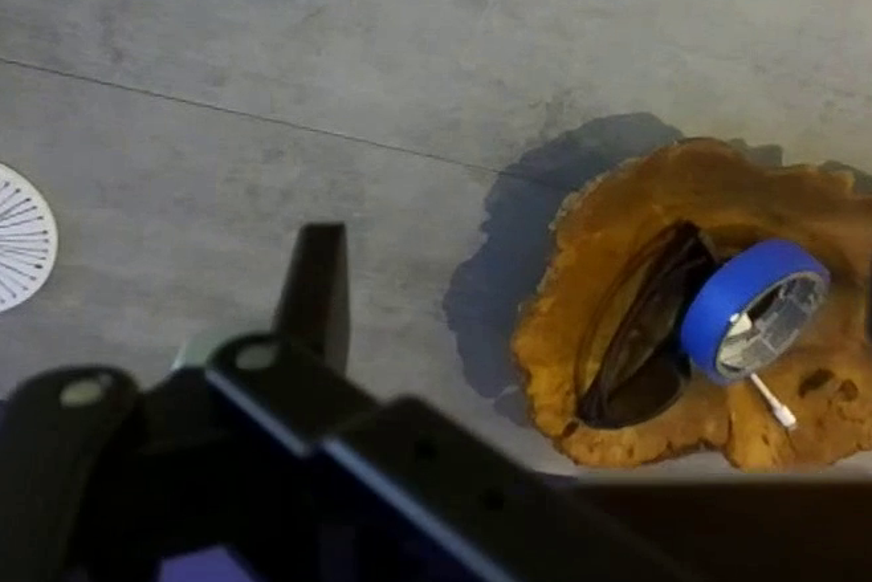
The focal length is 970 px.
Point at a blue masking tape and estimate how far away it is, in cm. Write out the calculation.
Pixel: (774, 268)
Edges: (696, 364), (807, 253)
Size in pixels = √((807 − 696)² + (364 − 253)²) = 157 px
True size ≈ 9.2 cm
Distance from the camera = focal length × true size / size in pixels = 970 × 9.2 / 157 = 56.8 cm
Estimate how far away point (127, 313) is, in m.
0.574
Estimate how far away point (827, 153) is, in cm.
59.5
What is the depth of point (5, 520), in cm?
8.8
